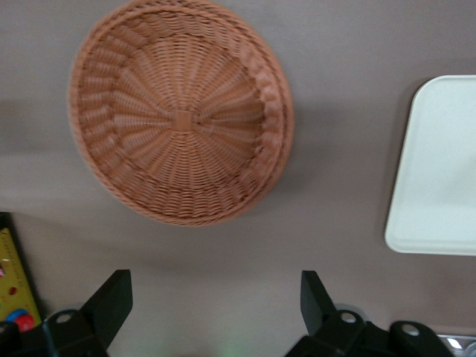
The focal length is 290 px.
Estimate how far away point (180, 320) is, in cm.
57.2
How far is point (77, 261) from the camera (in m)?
0.540
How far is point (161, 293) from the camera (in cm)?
55.1
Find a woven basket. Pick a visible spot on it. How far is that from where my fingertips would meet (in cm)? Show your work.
Where the fingertips would meet: at (218, 274), depth ≈ 16.3 cm
Woven basket: at (182, 120), depth ≈ 41.2 cm
Forward = object depth - fingertip depth = 41.2 - 16.3 = 24.9 cm
Right of the fingertips ≈ -7.0 cm
Down from the fingertips ≈ -14.0 cm
Total distance = √(forward² + right² + down²) = √(24.9² + (-7.0)² + (-14.0)²) = 29.4 cm
